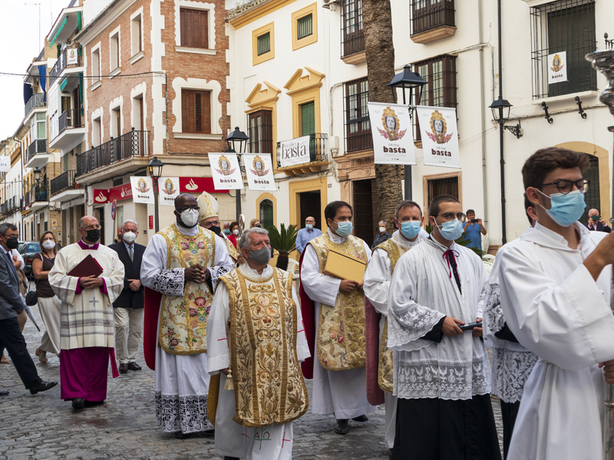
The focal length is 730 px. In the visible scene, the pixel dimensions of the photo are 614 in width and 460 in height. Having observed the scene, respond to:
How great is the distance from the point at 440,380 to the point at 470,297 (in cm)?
58

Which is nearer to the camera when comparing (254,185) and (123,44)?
(254,185)

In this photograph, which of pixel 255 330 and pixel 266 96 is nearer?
pixel 255 330

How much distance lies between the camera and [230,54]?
28.0m

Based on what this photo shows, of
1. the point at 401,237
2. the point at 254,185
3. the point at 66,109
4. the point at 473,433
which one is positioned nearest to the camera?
the point at 473,433

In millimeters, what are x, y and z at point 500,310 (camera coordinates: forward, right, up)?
(3430, 914, -378)

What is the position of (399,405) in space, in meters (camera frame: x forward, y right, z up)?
(4.57, 0.58, -1.11)

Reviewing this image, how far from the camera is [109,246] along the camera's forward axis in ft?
30.9

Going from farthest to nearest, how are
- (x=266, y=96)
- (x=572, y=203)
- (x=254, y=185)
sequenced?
1. (x=266, y=96)
2. (x=254, y=185)
3. (x=572, y=203)

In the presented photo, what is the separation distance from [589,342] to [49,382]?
6.86 m

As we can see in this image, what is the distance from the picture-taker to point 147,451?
5.71 meters

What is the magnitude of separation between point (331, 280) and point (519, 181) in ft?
38.1

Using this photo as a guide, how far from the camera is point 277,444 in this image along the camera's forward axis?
4698 millimetres

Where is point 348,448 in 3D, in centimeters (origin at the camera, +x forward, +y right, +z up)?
(571, 33, -172)

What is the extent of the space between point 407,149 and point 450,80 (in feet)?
29.9

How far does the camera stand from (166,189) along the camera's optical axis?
19960 millimetres

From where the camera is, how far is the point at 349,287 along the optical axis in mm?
6420

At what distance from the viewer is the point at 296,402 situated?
15.8 ft

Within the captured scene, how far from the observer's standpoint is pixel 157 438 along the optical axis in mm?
6105

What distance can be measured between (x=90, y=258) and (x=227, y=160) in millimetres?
8459

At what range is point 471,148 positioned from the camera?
1792 cm

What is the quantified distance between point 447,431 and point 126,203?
26.5 m

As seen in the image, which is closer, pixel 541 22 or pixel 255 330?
pixel 255 330
